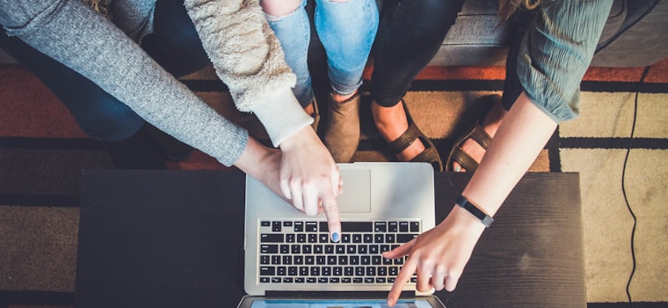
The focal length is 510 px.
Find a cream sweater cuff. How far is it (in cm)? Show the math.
Location: (280, 114)
Endpoints: (265, 93), (294, 131)
Span in pixels = sqrt((294 - 265)^2 + (131 - 93)^2) = 48 px
True span ≈ 7.2 cm
Depth = focal length * true span / span in pixels = 510 * 7.2 / 48 = 76.5 cm
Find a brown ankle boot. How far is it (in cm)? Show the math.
Location: (343, 128)
Endpoints: (339, 162), (346, 99)
Span in pixels = sqrt((346 - 339)^2 + (162 - 99)^2) = 63 px
True span ≈ 14.6 cm
Depth = focal length * true span / span in pixels = 510 * 14.6 / 63 = 118.2 cm
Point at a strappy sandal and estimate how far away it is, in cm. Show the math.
Location: (475, 137)
Endpoints: (450, 171), (499, 97)
Span in pixels = sqrt((499 - 450)^2 + (171 - 97)^2) = 89 px
True span ≈ 21.3 cm
Depth = focal length * true span / span in pixels = 510 * 21.3 / 89 = 122.1 cm
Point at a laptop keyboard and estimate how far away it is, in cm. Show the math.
Location: (328, 255)
Endpoints: (259, 257), (416, 236)
Span in pixels = sqrt((416 - 259)^2 + (257 - 236)^2) = 158 px
True span ≈ 25.1 cm
Depth = focal length * true span / span in pixels = 510 * 25.1 / 158 = 81.0 cm
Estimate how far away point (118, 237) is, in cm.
81.8
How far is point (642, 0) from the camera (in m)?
1.00
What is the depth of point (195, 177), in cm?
82.2
